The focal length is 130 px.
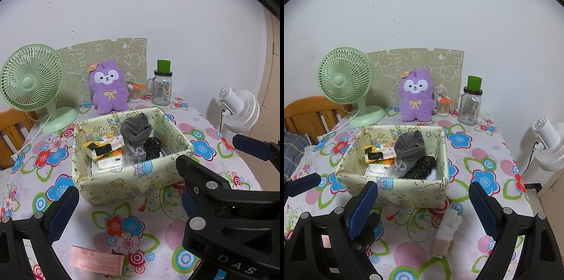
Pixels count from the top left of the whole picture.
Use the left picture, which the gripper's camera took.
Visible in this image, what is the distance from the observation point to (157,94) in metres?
0.504

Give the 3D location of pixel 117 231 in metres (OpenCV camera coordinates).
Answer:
(-0.036, 0.159, 0.188)

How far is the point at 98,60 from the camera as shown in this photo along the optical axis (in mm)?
464

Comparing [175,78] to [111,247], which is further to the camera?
[175,78]

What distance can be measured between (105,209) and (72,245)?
10.1 centimetres

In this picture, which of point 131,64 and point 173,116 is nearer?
point 173,116

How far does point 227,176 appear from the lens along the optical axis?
0.893ft

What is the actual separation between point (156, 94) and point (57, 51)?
1.485ft

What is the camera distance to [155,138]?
30.8cm

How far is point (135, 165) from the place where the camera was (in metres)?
0.178

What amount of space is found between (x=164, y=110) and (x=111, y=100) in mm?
204

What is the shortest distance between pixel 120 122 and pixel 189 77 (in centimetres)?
54.5

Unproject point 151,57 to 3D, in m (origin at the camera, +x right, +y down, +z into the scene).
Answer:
(0.060, -0.377, 0.518)

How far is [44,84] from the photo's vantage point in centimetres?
27.7

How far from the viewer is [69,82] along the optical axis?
48.0 cm

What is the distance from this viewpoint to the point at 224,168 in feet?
0.964

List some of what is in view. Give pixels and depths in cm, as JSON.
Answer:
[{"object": "pink packet", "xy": [97, 261], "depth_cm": 13.5}]

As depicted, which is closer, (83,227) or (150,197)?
(83,227)
